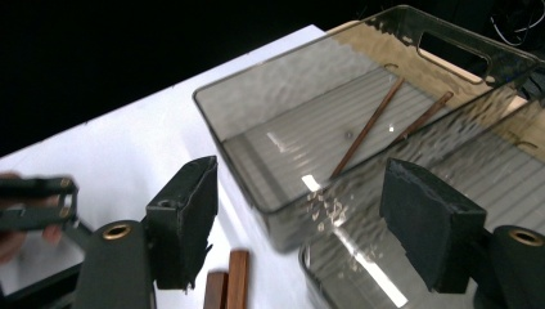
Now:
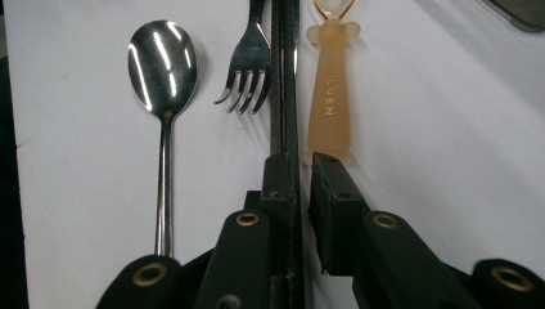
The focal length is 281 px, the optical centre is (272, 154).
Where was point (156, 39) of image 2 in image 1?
out of view
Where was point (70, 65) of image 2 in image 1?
out of view
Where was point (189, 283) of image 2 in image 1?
on the gripper
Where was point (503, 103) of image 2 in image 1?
out of view
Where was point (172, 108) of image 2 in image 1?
out of view
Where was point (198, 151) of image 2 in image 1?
out of view
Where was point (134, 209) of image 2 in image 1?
out of view
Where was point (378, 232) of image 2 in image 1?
on the gripper
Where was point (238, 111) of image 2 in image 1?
out of view
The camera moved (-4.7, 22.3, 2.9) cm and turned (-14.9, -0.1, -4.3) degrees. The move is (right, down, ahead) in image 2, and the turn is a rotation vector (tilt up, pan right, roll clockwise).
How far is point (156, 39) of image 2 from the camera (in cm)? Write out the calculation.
Same point in image 1: out of view, so can't triangulate
Depth by eye ≈ 14.1 cm
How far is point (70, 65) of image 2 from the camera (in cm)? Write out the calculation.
Same point in image 1: out of view, so can't triangulate
Depth by eye ≈ 16.7 cm
